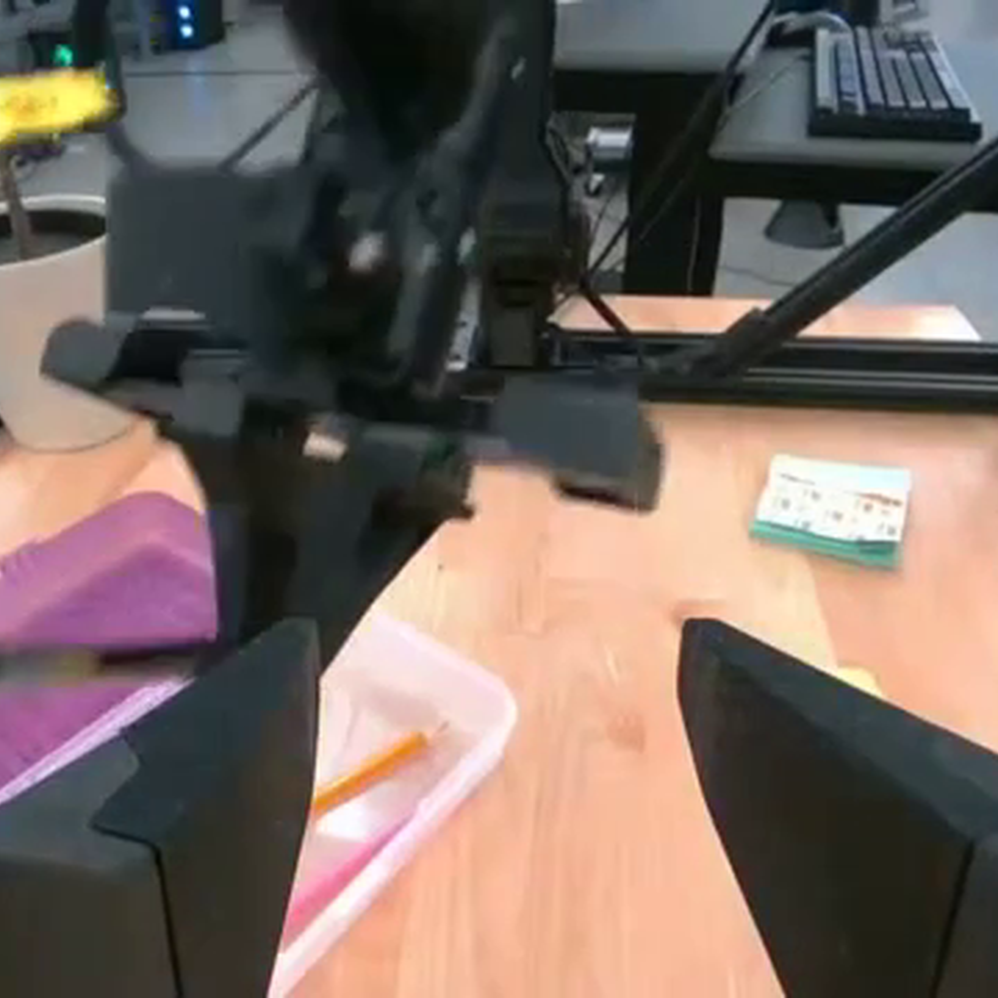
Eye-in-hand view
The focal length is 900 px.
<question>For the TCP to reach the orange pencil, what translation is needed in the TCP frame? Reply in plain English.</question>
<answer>For the jaws to reach the orange pencil, they need to travel 4.1 cm to the left, 18.7 cm down and 22.2 cm forward.</answer>
